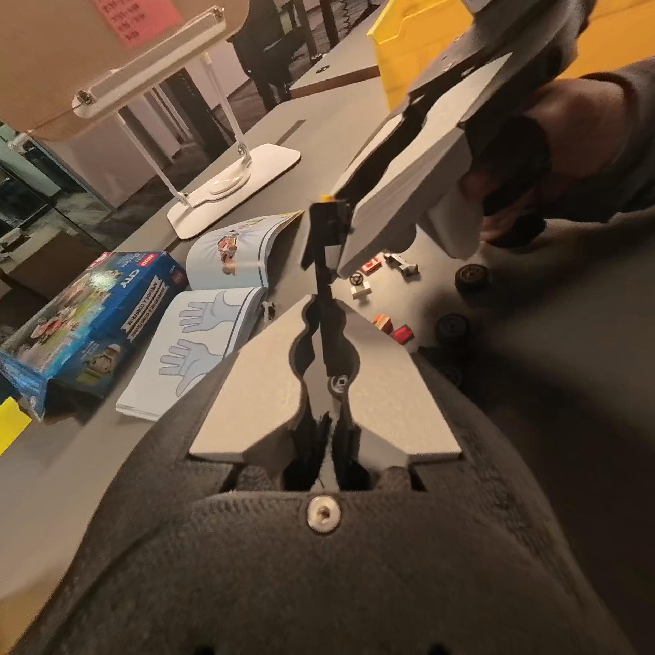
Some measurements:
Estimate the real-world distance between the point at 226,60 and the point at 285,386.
~5477 mm
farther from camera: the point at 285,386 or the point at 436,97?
the point at 436,97
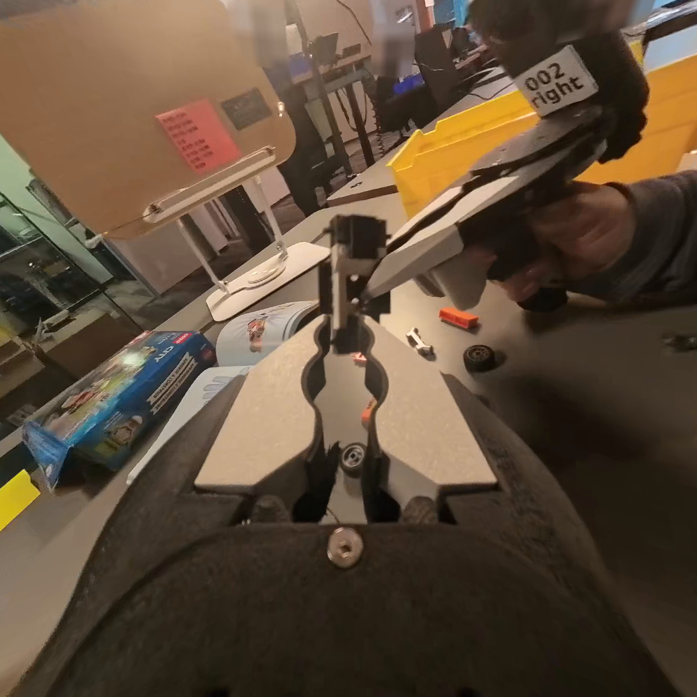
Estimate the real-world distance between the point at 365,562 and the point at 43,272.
~7092 mm
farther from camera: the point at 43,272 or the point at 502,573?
the point at 43,272
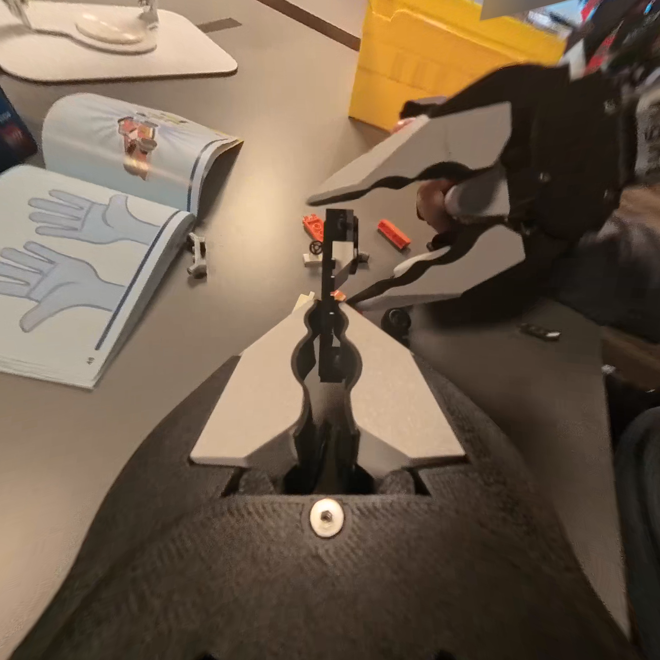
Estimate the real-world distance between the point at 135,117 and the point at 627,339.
~1808 mm
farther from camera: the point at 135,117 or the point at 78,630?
the point at 135,117
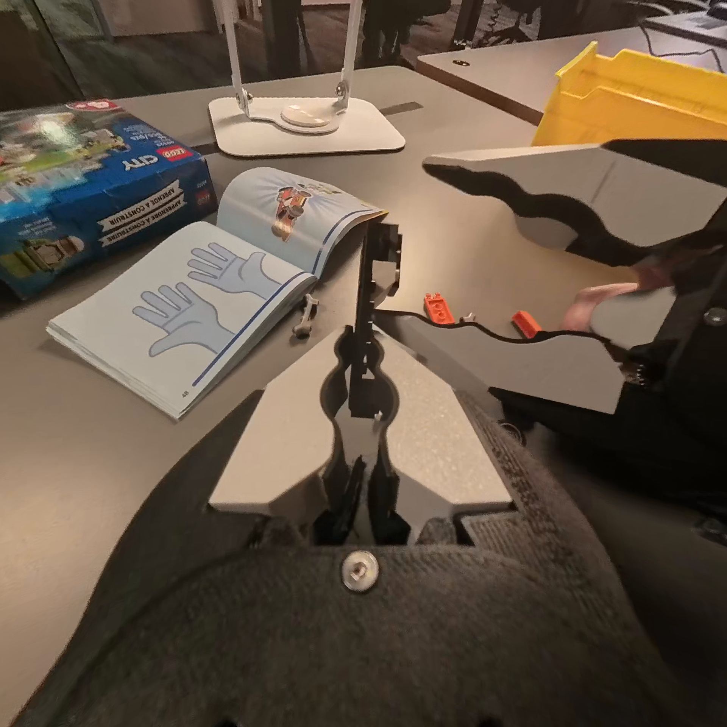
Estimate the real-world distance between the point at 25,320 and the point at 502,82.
~762 mm
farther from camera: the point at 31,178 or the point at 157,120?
the point at 157,120
